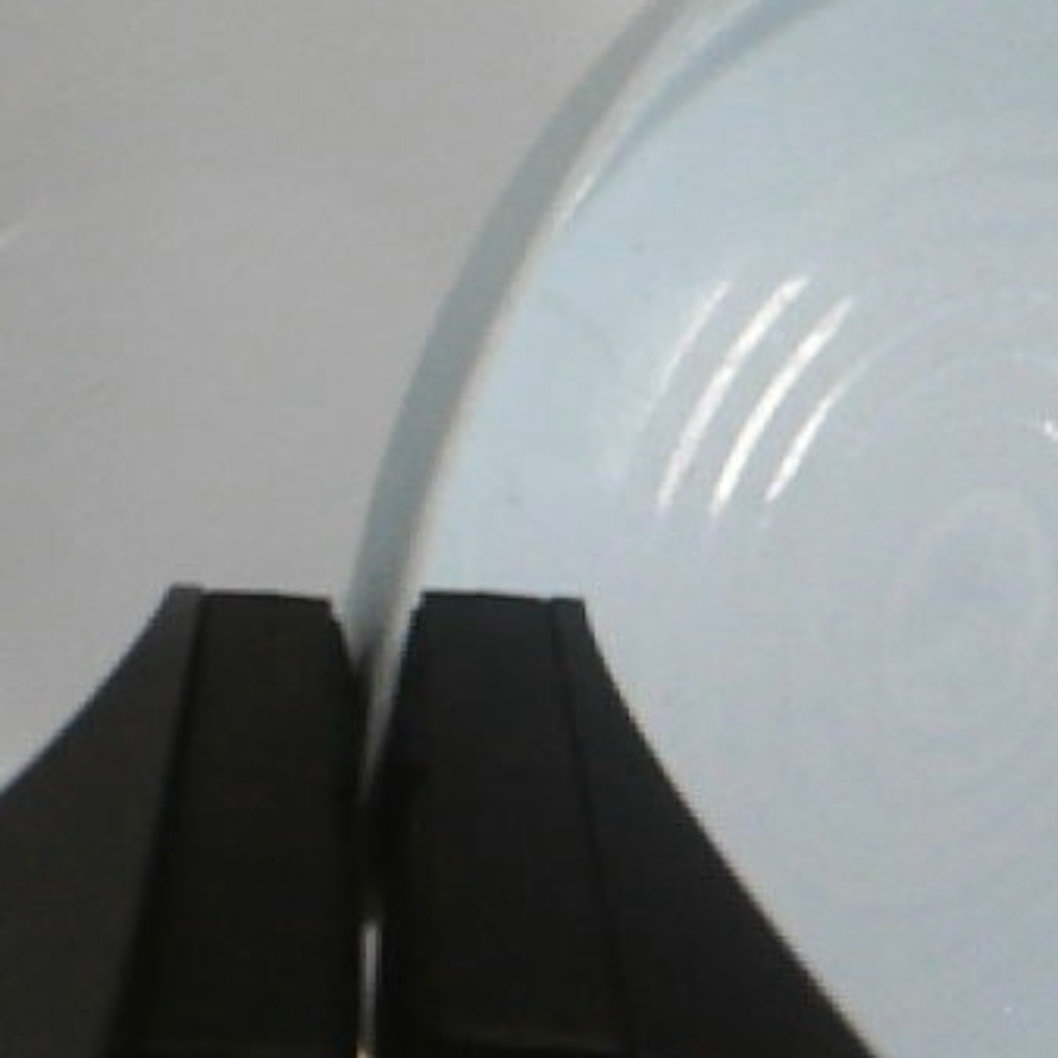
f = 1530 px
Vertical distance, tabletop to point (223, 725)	155 millimetres
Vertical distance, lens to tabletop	247 millimetres
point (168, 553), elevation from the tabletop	0 millimetres
